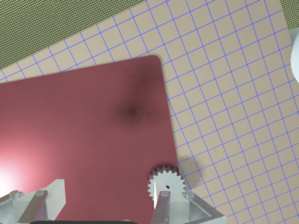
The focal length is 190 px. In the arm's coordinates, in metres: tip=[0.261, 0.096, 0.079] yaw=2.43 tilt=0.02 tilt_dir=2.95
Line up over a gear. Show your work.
Gear: pixel (168, 179)
Spot straight below the gripper: (125, 138)
Offset right in the image ≈ 0.056 m
Offset up in the image ≈ -0.052 m
Image right, in the arm's axes = (cos(yaw), sin(yaw)) = (cos(2.43), sin(2.43)) = (-0.757, 0.653)
Image up, in the arm's axes = (-sin(yaw), cos(yaw)) = (-0.653, -0.757)
Move = offset right × image right + offset up × image up = 0.056 × (-0.757, 0.653) + (-0.052) × (-0.653, -0.757) = (-0.008, 0.076) m
New position = tip + move = (0.261, 0.096) + (-0.008, 0.076) = (0.253, 0.172) m
Length of the move = √((-0.008)² + 0.076²) = 0.076 m
Lined up before moving (within 0.02 m)? 0.076 ≥ 0.02, so no
